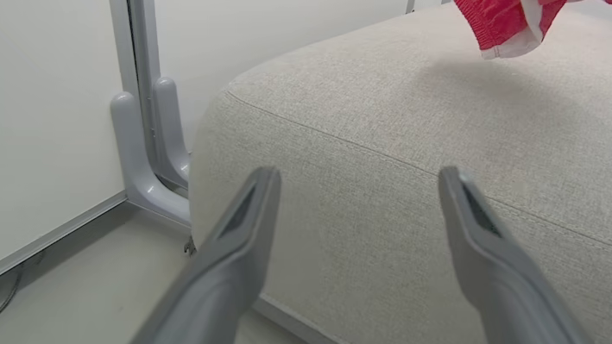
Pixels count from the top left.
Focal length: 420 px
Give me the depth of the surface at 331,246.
around 0.400 metres

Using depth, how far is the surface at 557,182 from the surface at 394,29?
around 0.393 metres

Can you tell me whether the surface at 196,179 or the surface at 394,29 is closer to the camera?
the surface at 196,179

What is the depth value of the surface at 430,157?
around 0.349 metres

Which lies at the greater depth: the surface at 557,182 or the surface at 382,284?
the surface at 382,284

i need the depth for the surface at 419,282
around 0.355 metres

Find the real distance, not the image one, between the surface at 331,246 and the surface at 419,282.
around 0.088 metres

